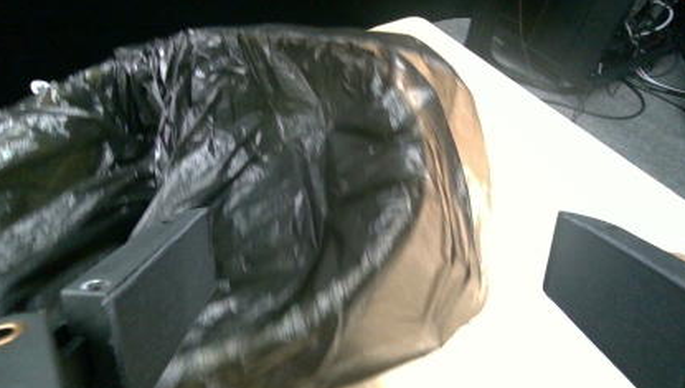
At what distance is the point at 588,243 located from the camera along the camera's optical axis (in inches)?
3.02

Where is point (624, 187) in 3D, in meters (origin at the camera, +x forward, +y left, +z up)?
(0.399, -0.317, 0.007)

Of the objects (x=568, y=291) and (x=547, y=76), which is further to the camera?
(x=547, y=76)

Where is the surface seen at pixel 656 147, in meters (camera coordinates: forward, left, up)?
(1.402, -1.235, 0.182)

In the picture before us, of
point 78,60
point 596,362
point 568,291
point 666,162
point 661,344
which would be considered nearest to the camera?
point 661,344

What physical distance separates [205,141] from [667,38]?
7.246ft

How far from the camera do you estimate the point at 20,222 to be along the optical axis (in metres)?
0.178

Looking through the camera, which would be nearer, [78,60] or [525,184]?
[525,184]

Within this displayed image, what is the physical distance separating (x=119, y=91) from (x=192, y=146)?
0.229ft

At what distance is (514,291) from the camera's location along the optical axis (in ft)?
1.095

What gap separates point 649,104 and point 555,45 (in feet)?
1.718

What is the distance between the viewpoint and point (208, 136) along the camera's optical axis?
0.662ft

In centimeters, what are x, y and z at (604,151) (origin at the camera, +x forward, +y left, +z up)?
(43.2, -31.8, 5.2)

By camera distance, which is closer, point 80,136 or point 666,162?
point 80,136

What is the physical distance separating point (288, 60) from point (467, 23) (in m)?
1.638

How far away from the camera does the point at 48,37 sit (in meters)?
0.840

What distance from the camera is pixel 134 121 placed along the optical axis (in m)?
0.227

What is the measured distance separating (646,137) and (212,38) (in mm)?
1780

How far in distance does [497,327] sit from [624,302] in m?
0.276

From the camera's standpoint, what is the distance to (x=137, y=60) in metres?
0.225

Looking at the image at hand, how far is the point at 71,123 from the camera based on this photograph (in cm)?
20.1

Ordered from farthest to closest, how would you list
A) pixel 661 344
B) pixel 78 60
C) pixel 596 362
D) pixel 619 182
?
pixel 78 60
pixel 619 182
pixel 596 362
pixel 661 344

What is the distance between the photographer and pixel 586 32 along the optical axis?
4.414 ft
